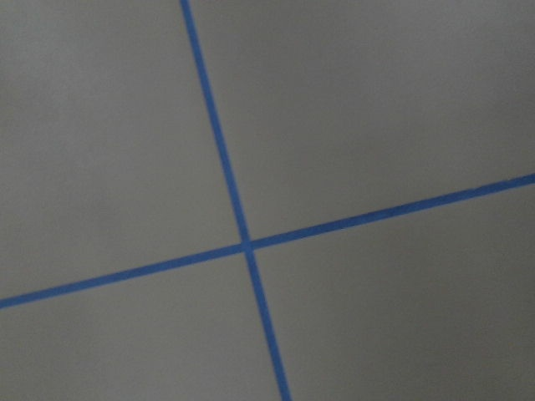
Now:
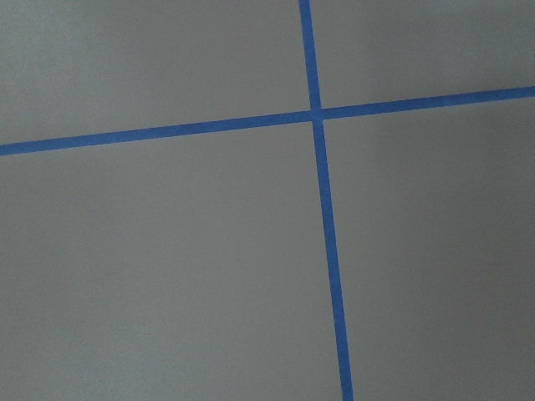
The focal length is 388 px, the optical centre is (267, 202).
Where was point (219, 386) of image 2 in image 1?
out of view
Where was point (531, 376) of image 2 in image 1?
out of view
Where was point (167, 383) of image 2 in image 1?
out of view
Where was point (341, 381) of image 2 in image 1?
out of view
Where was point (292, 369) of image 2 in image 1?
out of view
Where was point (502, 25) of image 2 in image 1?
[470, 75]
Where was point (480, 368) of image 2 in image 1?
out of view
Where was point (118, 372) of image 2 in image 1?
out of view
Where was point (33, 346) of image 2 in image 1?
out of view
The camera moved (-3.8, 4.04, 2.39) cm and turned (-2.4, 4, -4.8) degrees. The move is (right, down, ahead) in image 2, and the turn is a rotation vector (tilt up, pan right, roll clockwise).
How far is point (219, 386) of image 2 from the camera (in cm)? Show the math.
In image 1: out of view, so can't triangulate
Depth by eye ≈ 35.9 cm
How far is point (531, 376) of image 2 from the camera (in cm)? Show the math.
In image 1: out of view, so can't triangulate
Depth by eye ≈ 35.3 cm
